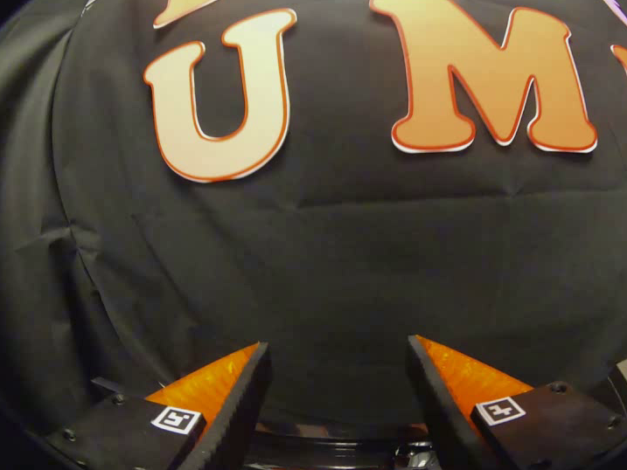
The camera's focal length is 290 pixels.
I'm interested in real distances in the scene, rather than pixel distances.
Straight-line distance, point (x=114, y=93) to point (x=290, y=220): 47 centimeters.
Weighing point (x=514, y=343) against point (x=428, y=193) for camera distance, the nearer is point (x=428, y=193).
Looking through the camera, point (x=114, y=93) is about 39 centimeters away.
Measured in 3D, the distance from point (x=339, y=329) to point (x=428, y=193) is 28 centimeters.
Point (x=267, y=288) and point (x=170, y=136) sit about 32 centimeters from each other.
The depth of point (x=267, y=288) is 45 centimeters.
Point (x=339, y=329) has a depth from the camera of 45 centimeters.
